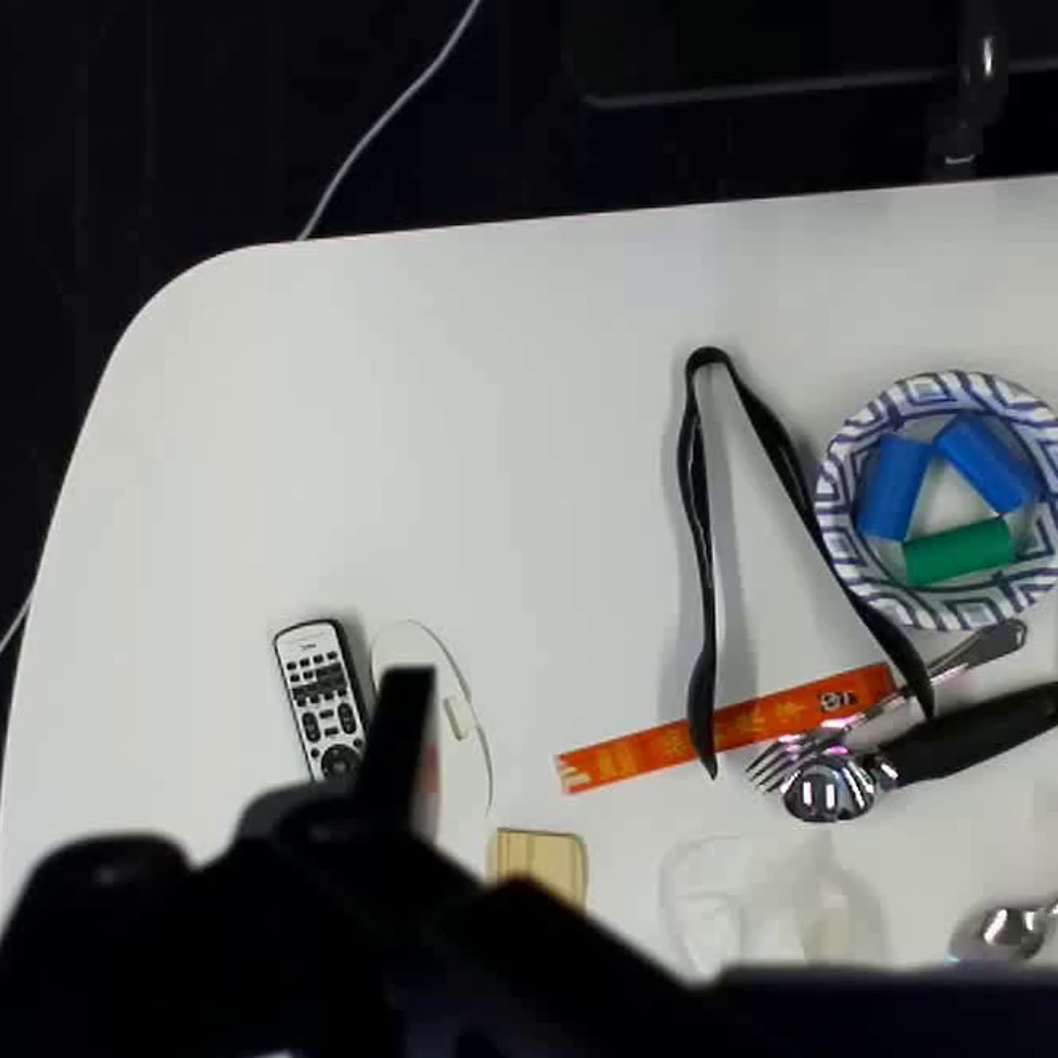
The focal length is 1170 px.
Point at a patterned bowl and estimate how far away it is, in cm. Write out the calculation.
Pixel: (988, 596)
Edge pixels: (908, 377), (997, 620)
Size in pixels = √((997 − 908)² + (620 − 377)²) = 259 px
True size ≈ 15.2 cm
Depth = focal length × true size / size in pixels = 1170 × 15.2 / 259 = 68.7 cm
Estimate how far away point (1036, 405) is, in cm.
66.3
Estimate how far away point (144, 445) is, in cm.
83.4
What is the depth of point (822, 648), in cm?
73.8
